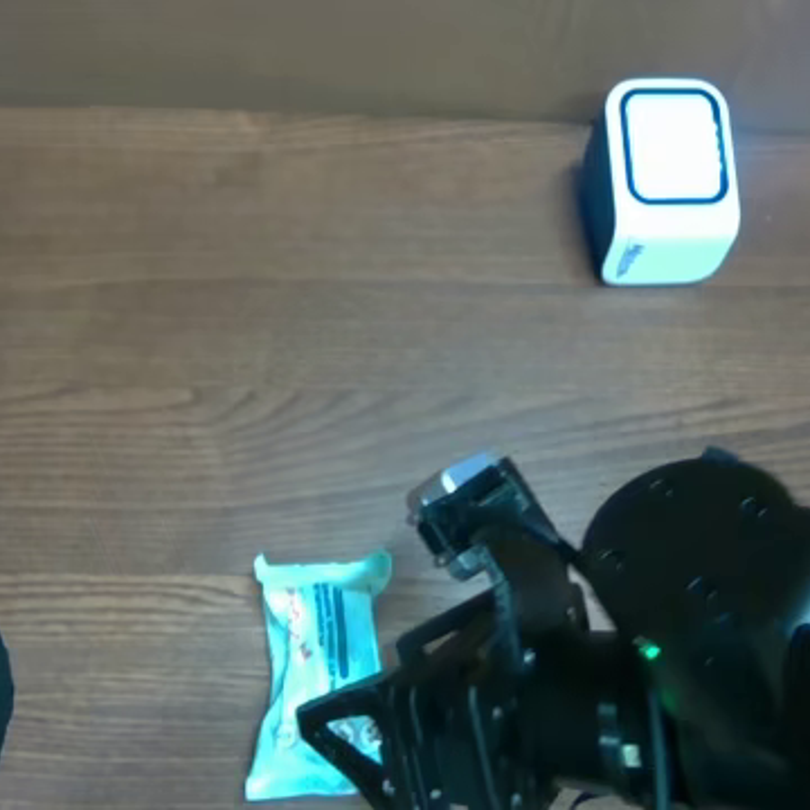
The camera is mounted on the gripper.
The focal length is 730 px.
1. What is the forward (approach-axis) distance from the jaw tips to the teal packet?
Around 9.5 in forward.
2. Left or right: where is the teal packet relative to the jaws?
That's left.
